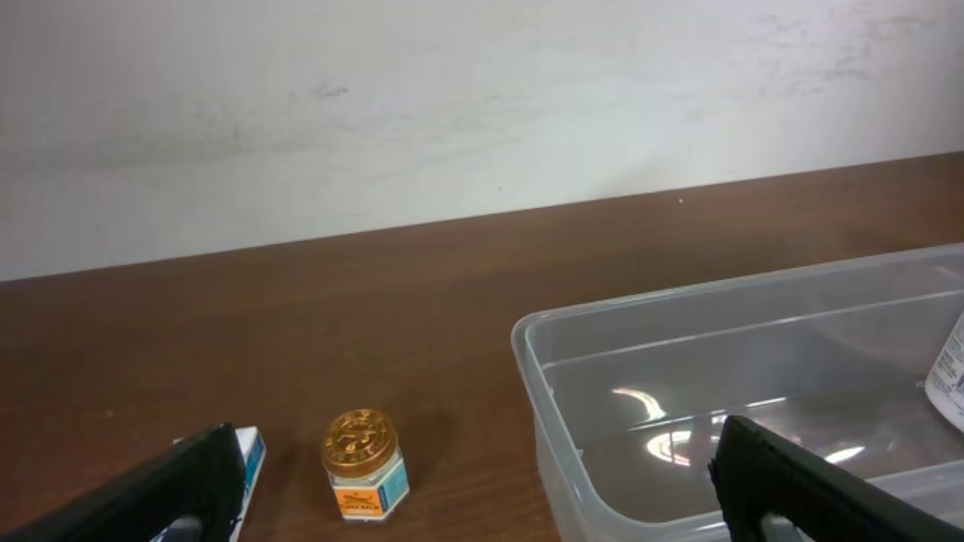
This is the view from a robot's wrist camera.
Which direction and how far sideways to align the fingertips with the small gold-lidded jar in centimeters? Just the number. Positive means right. -6.0
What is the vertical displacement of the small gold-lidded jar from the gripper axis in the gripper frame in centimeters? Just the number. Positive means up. -12.1
